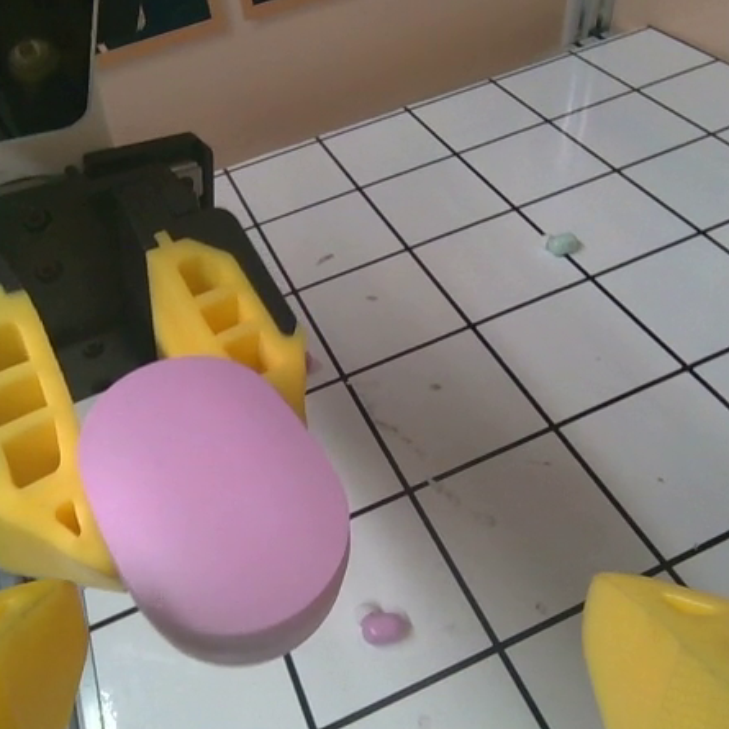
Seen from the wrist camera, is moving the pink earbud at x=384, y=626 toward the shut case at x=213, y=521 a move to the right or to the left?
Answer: left
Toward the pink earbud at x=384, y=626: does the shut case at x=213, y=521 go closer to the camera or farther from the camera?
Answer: farther
